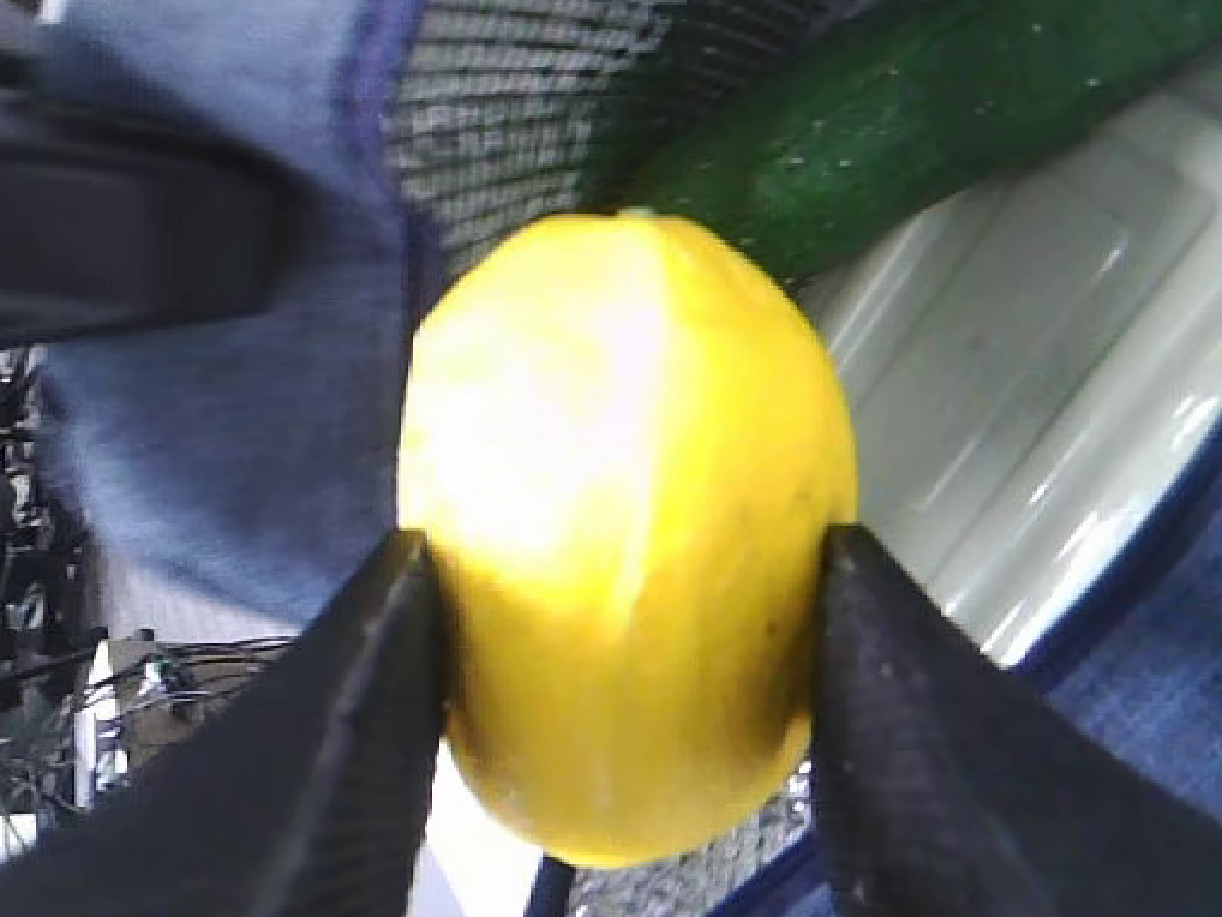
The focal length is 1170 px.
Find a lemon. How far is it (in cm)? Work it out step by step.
Position in the image: (632, 464)
Edge pixels: (627, 217), (627, 862)
Size in pixels = 862 - 217 = 645 px
Real size ~ 6.0 cm
Depth = focal length * real size / size in pixels = 1170 * 6.0 / 645 = 10.9 cm
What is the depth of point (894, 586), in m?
0.102
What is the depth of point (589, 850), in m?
0.110
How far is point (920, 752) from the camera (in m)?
0.080
